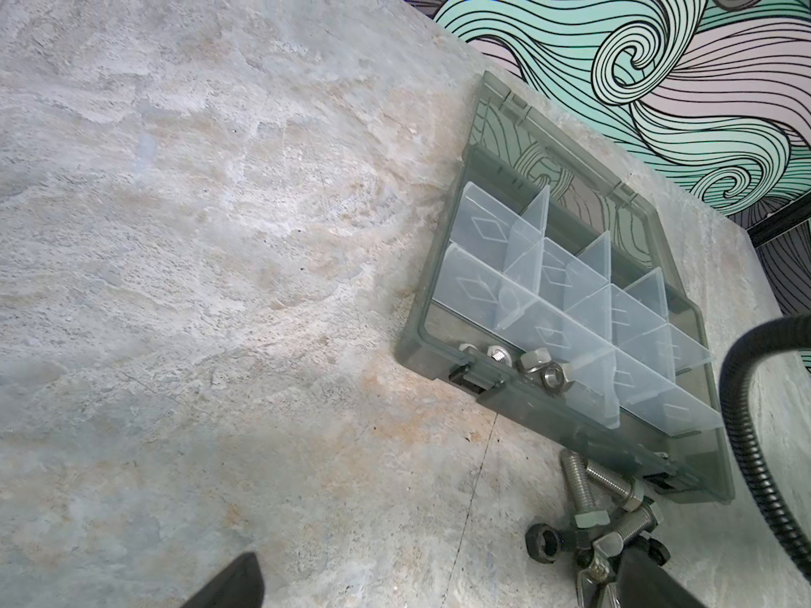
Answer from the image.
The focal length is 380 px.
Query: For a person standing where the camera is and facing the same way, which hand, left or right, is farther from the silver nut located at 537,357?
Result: left
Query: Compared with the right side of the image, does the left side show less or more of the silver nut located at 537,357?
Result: less
